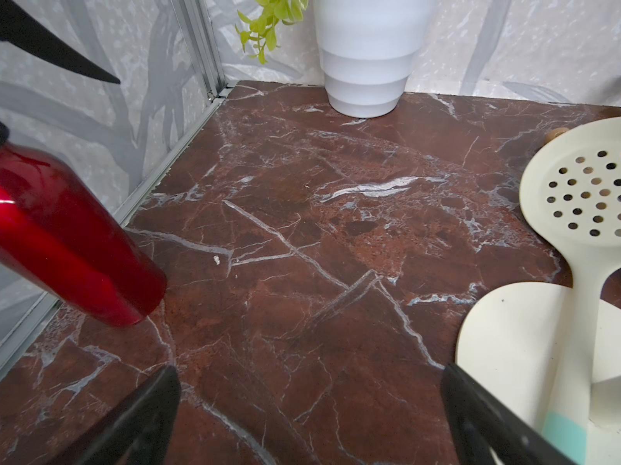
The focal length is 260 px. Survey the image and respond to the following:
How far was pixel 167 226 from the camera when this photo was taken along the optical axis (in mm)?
233

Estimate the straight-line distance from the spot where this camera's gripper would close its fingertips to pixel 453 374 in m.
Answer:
0.048

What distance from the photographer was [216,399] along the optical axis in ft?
0.505

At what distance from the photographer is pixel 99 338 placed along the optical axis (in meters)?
0.178

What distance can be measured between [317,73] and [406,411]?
379 millimetres

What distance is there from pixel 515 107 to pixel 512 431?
15.11 inches

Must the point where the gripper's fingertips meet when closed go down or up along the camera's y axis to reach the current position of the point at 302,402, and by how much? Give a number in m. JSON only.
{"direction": "down", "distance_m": 0.042}

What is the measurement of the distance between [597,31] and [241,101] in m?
0.432

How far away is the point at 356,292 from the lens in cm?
19.0

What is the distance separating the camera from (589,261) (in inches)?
7.21

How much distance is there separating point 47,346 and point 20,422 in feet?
0.134

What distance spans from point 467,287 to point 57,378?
277 mm

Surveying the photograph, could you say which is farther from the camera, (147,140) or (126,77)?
(147,140)

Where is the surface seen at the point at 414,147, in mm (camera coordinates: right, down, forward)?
(113, -88, 285)

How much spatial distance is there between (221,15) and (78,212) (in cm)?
36.6

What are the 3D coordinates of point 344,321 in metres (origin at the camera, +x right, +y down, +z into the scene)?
(0.023, 0.057, 0.178)

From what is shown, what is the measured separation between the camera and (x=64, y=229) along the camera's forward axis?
0.126 metres

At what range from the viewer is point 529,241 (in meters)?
0.209

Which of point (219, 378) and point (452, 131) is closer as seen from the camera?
point (219, 378)

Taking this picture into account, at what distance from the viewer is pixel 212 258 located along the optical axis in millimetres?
211

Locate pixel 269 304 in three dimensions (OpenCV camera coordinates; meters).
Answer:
(-0.030, 0.048, 0.187)

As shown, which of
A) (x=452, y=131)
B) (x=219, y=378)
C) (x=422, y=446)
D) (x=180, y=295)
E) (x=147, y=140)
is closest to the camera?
(x=422, y=446)

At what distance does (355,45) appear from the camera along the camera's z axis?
252 mm

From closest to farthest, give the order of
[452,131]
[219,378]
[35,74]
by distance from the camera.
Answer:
[219,378]
[35,74]
[452,131]

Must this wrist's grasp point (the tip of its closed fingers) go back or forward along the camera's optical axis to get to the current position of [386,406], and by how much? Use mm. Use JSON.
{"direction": "forward", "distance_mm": 53}

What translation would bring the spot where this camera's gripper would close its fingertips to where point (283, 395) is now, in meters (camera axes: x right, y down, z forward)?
(-0.016, 0.040, 0.058)
